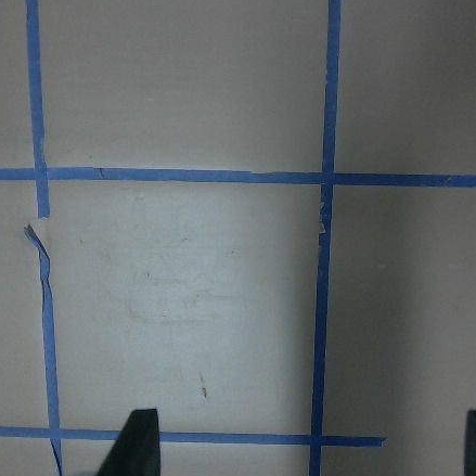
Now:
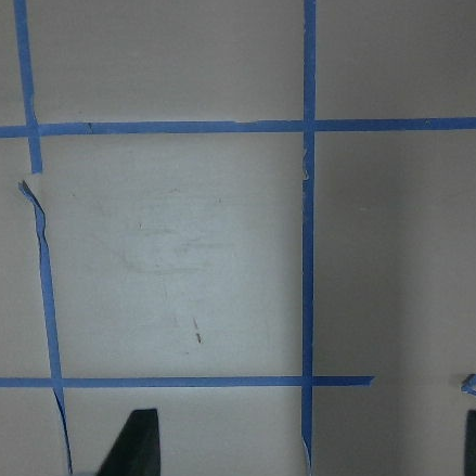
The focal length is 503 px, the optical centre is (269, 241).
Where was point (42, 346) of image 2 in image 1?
[41, 395]
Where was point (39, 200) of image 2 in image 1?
[45, 245]
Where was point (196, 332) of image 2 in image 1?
[202, 386]
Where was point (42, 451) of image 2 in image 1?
out of view
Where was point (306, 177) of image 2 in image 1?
[322, 230]
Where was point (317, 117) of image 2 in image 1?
[335, 170]
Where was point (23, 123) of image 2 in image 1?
[31, 165]
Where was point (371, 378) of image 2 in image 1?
[382, 440]
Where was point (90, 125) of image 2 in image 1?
[101, 170]
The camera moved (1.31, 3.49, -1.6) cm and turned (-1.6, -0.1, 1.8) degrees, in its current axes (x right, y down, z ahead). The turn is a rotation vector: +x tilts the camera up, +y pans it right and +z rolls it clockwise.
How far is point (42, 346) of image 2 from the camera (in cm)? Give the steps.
Match in image 1: (41, 395)
Lens distortion: small
Corrected for the turn = (41, 395) rotated by (1.6, 0.1, -1.8) degrees = (49, 387)
Shift in y = 387 - 346 = 41 px
Pixels from centre = 387 - 241 = 146 px
Depth = (focal length * move down - pixels from centre * move ahead) / shift = (503 * 3.49 - 146 * (-1.6)) / 41 = (1755.47 - (-233.6)) / 41 = 1989.07 / 41 = 48.5 cm
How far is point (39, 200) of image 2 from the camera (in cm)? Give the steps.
Match in image 1: (45, 245)
Lens distortion: small
Corrected for the turn = (45, 245) rotated by (1.6, 0.1, -1.8) degrees = (46, 238)
Shift in y = 238 - 200 = 38 px
Pixels from centre = 238 - 241 = -3 px
Depth = (focal length * move down - pixels from centre * move ahead) / shift = (503 * 3.49 - (-3) * (-1.6)) / 38 = (1755.47 - 4.8) / 38 = 1750.67 / 38 = 46.1 cm
